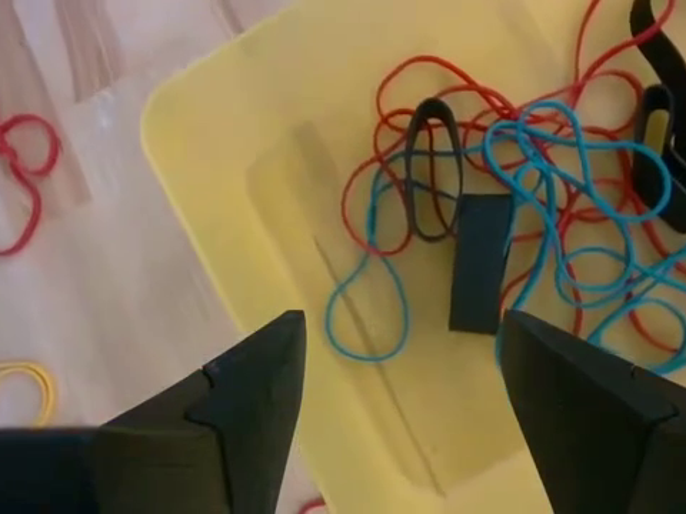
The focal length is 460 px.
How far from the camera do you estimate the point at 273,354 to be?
0.082m

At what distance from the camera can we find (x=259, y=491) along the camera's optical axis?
0.075 meters

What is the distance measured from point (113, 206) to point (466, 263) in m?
0.167

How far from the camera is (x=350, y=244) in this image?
0.206 m

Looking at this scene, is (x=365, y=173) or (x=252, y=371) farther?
(x=365, y=173)

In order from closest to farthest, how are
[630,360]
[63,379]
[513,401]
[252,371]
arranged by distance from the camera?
[252,371] → [513,401] → [630,360] → [63,379]

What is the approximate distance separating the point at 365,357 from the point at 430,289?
0.133ft

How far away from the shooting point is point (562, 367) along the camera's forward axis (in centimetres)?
7.7

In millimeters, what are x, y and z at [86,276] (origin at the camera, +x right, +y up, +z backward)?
(-121, -9, -227)

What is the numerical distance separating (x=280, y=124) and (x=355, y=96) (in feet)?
0.120

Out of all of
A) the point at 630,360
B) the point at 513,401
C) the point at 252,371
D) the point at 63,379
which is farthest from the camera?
the point at 63,379

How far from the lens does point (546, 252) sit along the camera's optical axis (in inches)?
7.35

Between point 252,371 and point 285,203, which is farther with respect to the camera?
point 285,203

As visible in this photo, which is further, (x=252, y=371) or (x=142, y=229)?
(x=142, y=229)

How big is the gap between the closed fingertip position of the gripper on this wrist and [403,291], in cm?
9.2

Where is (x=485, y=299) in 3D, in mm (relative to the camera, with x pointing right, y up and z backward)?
(55, -16, -177)

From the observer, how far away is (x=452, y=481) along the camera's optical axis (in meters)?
0.189

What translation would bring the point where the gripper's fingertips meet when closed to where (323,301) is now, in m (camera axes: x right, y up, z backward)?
(-0.025, -0.001, -0.097)

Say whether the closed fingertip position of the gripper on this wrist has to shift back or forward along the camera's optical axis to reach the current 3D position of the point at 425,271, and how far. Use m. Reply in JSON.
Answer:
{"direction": "forward", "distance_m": 0.090}

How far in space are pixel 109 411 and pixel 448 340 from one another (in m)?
0.157

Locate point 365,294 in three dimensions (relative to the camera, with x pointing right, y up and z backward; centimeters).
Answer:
(1.0, -1.6, -20.3)

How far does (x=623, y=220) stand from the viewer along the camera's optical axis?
0.568 ft

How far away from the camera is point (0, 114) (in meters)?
0.244

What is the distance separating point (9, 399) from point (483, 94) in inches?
10.24

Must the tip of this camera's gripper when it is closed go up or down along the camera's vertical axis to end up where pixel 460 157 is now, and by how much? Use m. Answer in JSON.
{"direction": "up", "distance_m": 0.061}

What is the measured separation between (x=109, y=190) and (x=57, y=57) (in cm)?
7.7

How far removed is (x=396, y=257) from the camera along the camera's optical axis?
0.661 feet
